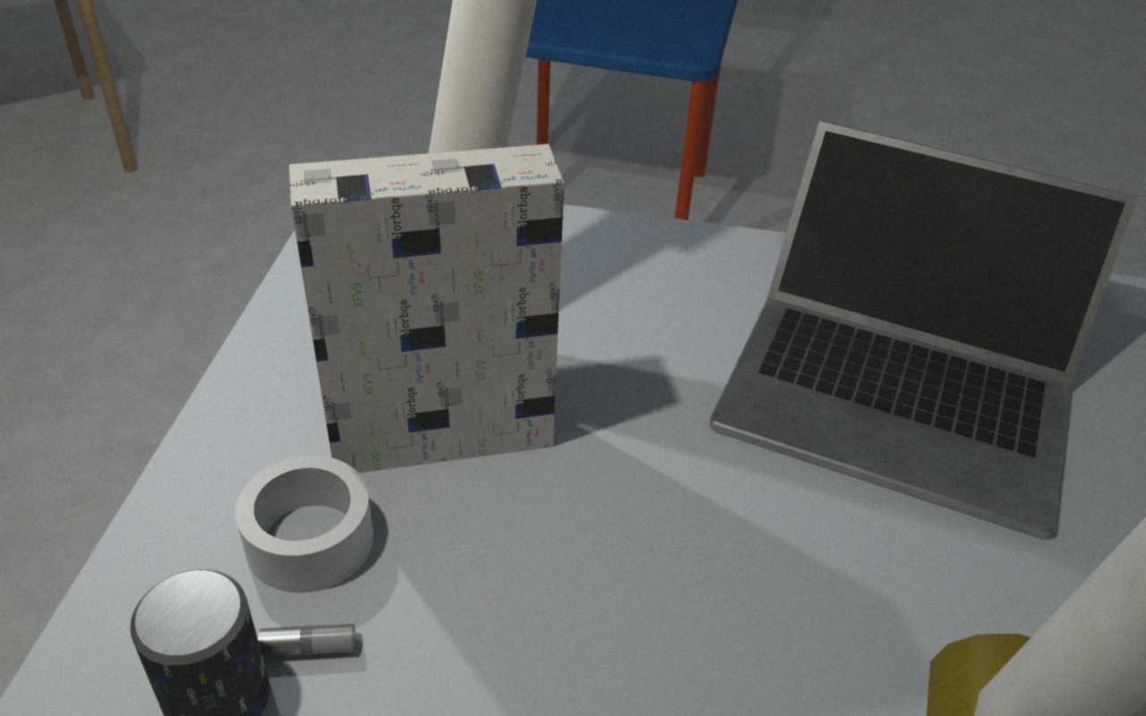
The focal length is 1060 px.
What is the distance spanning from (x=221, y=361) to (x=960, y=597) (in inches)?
27.93

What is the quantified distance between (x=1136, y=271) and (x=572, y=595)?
1.902 m

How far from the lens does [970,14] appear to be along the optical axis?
3.230m

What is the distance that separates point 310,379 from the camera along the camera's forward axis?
1.021m

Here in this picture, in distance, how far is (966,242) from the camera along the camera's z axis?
1061 millimetres

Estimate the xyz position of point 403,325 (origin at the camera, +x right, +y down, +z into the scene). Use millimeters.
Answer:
(-134, -26, 835)

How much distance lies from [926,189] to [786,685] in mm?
535

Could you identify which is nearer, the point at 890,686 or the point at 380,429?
the point at 890,686

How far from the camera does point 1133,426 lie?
1021 millimetres

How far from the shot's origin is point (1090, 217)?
3.361 feet

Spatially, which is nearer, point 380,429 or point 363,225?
point 363,225

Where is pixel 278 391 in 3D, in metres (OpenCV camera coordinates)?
(-0.280, 0.032, 1.007)

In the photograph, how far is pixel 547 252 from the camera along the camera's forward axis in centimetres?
81.9

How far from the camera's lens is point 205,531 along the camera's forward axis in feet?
2.887

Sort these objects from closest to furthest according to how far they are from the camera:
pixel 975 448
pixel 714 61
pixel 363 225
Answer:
pixel 363 225
pixel 975 448
pixel 714 61

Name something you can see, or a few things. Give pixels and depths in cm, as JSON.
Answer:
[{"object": "laptop", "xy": [928, 324], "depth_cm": 108.0}, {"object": "box", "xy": [432, 301], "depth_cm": 82.5}]

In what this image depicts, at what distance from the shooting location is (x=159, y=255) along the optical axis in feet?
7.093

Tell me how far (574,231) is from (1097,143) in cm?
200.1
